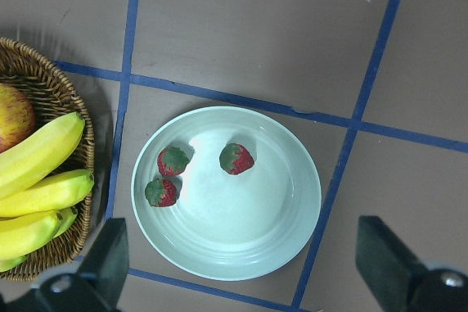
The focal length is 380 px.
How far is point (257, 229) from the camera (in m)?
0.42
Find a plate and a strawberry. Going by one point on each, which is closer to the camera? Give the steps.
Plate: at (233, 228), depth ≈ 42.6 cm
Strawberry: at (236, 160), depth ≈ 37.5 cm
Compare the depths: 37.5 < 42.6
Closer: strawberry
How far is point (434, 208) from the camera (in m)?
0.40
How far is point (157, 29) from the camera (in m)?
0.38
